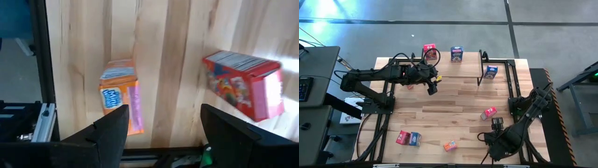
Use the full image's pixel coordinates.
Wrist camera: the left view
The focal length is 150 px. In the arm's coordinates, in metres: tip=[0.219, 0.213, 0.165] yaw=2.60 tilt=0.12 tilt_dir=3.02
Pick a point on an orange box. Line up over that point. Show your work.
Orange box: at (118, 95)
Where the gripper would land: (147, 64)
Offset right in the picture ≈ -0.040 m
Offset up in the picture ≈ -0.008 m
Picture right, in the arm's axes = (cos(yaw), sin(yaw)) = (cos(2.60), sin(2.60)) = (-0.857, 0.516)
Picture up, in the arm's axes = (-sin(yaw), cos(yaw)) = (-0.516, -0.857)
Move = offset right × picture right + offset up × picture up = -0.040 × (-0.857, 0.516) + (-0.008) × (-0.516, -0.857) = (0.038, -0.014) m
Target = tip + move = (0.219, 0.213) + (0.038, -0.014) = (0.257, 0.199) m
Distance to move = √(0.038² + (-0.014)²) = 0.040 m
Lined up already (within 0.02 m)? 0.040 ≥ 0.02, so no
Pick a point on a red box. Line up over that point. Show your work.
Red box: at (245, 84)
Where the gripper would land: (147, 64)
Offset right in the picture ≈ 0.116 m
Offset up in the picture ≈ -0.007 m
Picture right, in the arm's axes = (cos(yaw), sin(yaw)) = (cos(2.60), sin(2.60)) = (-0.857, 0.516)
Picture up, in the arm's axes = (-sin(yaw), cos(yaw)) = (-0.516, -0.857)
Move = offset right × picture right + offset up × picture up = 0.116 × (-0.857, 0.516) + (-0.007) × (-0.516, -0.857) = (-0.096, 0.066) m
Target = tip + move = (0.219, 0.213) + (-0.096, 0.066) = (0.123, 0.279) m
Distance to move = √((-0.096)² + 0.066²) = 0.116 m
Lined up already (within 0.02 m)? 0.116 ≥ 0.02, so no
